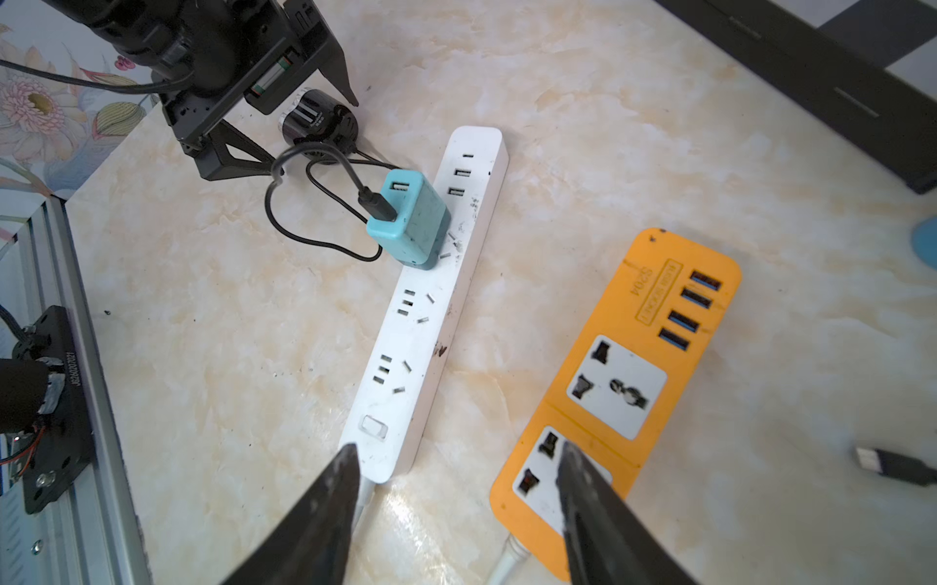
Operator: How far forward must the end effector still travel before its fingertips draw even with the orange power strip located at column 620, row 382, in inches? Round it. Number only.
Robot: 2
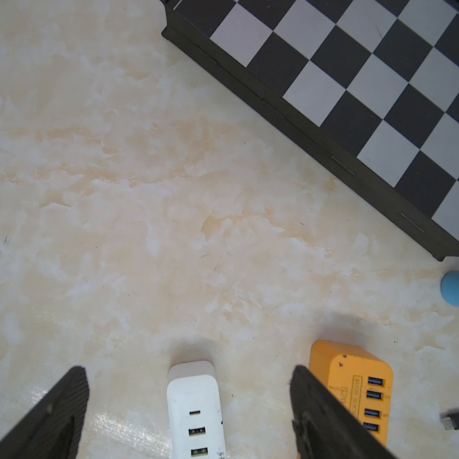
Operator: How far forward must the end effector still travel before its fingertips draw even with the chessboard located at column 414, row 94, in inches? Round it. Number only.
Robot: 7
